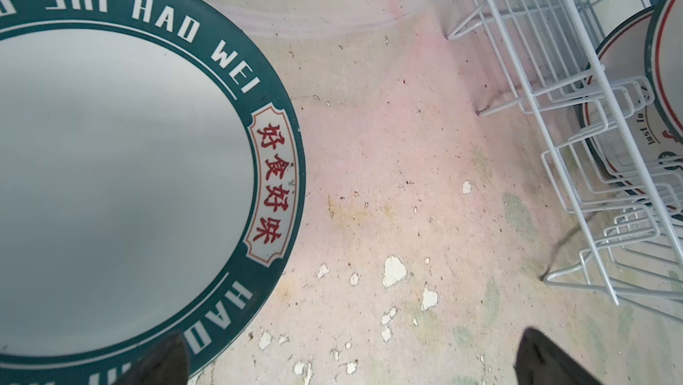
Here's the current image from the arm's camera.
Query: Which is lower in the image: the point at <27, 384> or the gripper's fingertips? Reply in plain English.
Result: The point at <27, 384> is lower in the image.
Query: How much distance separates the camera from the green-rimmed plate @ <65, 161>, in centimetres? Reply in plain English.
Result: The camera is separated from the green-rimmed plate @ <65, 161> by 15.1 centimeters.
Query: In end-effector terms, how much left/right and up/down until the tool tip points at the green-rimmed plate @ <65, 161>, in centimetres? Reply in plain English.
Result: The gripper is lined up with the green-rimmed plate @ <65, 161> once it moves 12.6 centimeters left and 1.6 centimeters up.
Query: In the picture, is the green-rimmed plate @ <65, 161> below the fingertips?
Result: No.
